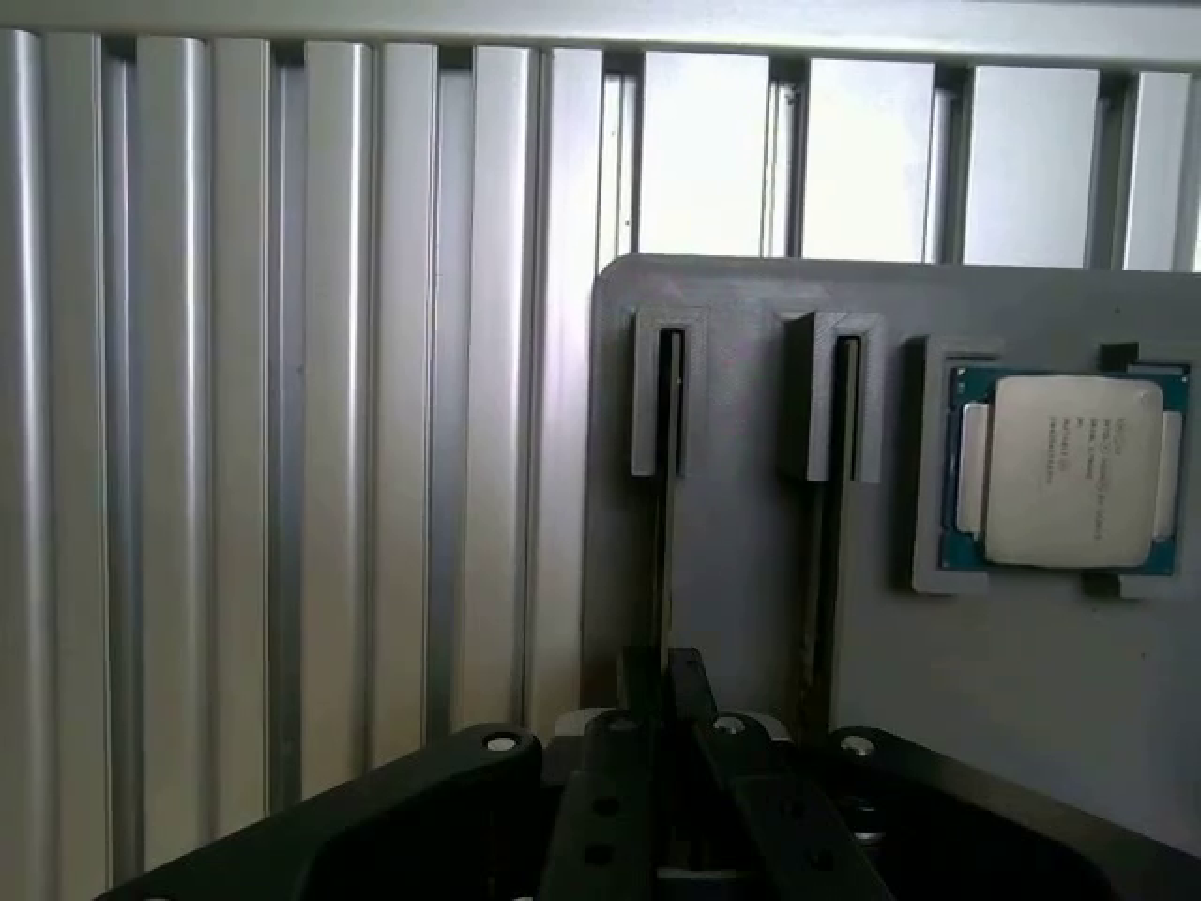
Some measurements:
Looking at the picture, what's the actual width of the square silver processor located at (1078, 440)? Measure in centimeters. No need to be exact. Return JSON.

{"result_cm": 4}

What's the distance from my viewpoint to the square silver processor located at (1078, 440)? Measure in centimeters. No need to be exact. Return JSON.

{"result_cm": 16}

